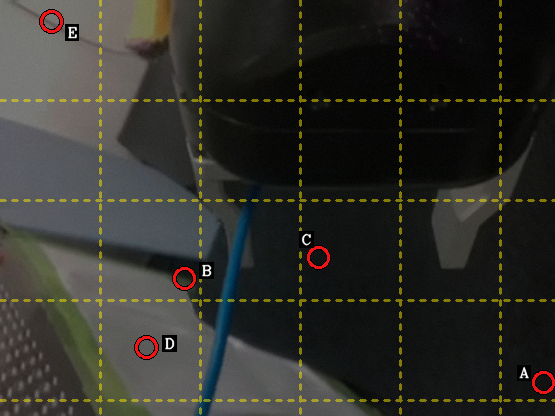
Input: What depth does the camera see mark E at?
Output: around 1338 millimetres
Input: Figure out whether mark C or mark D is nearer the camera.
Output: mark D
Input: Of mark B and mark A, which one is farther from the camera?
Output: mark B
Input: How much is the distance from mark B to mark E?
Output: around 771 millimetres
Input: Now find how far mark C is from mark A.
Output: around 379 millimetres
